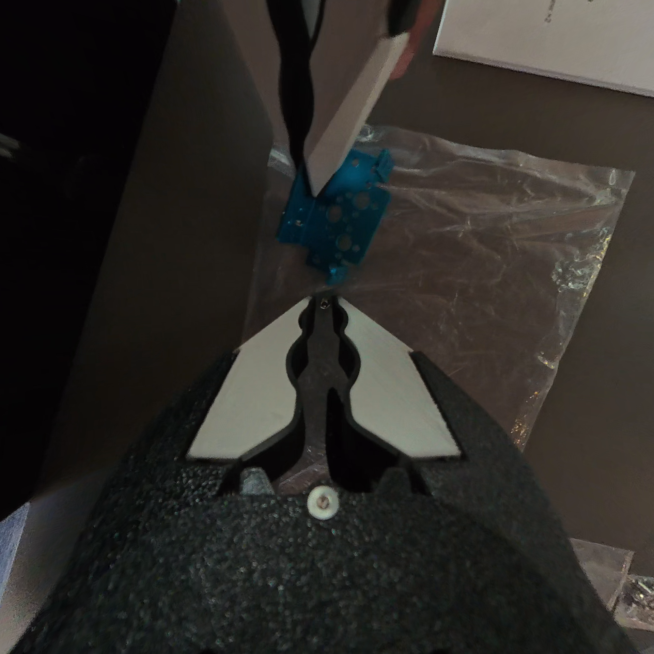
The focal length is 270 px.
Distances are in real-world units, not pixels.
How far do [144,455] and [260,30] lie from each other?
5.00 inches

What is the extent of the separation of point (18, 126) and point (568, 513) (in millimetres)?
334

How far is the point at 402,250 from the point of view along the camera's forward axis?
148 millimetres

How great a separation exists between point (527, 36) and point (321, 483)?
25.8cm

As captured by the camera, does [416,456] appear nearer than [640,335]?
Yes

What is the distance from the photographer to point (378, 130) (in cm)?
13.9

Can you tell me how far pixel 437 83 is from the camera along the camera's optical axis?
0.436 feet

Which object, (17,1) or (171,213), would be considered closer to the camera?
(17,1)

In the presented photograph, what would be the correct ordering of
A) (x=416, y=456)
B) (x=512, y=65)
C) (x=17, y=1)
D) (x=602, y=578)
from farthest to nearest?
(x=602, y=578), (x=512, y=65), (x=17, y=1), (x=416, y=456)

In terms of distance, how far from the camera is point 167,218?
0.157 m

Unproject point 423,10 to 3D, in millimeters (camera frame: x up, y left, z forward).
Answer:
(104, -32, 90)

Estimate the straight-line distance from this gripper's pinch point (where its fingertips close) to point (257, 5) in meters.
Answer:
0.109

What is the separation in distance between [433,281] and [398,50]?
97mm

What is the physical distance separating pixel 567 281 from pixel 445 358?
0.073 metres

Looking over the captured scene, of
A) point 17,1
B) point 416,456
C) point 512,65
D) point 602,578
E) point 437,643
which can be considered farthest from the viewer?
point 602,578

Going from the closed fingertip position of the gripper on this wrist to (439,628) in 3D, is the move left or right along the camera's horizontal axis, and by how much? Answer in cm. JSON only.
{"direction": "right", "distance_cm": 1.6}

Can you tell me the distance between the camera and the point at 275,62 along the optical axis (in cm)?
9.1

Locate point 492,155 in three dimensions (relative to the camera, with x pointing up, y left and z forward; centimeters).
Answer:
(8.5, -8.2, 13.6)

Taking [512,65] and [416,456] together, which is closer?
[416,456]

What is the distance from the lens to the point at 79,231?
14.7cm

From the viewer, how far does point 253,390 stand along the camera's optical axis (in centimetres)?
8.0

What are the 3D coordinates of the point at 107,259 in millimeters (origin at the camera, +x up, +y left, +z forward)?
(41, 131, 164)

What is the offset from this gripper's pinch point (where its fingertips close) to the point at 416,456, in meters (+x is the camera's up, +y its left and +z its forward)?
(-0.045, -0.021, -0.089)

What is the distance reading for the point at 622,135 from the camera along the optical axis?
0.426ft

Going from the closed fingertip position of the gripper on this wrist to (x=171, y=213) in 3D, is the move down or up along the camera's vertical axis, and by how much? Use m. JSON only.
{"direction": "up", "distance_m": 0.049}

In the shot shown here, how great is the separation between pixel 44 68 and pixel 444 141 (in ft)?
0.571

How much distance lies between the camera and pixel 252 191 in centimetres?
15.0
